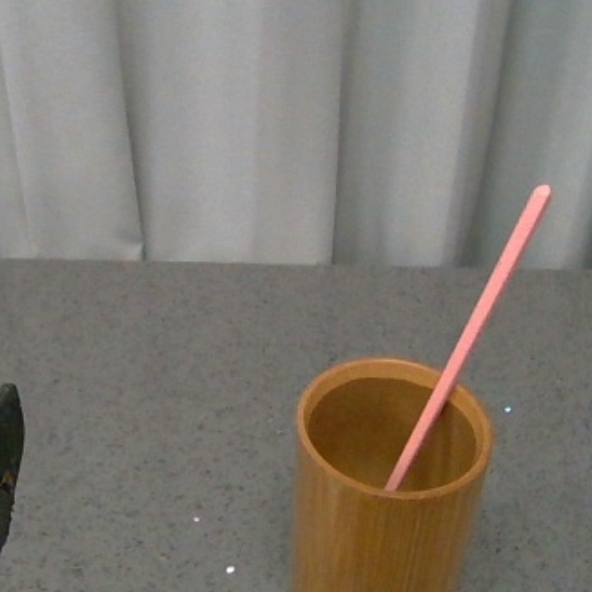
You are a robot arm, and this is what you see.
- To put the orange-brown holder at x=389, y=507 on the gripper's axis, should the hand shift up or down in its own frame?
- down
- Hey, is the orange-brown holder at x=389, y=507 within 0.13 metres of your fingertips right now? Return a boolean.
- false
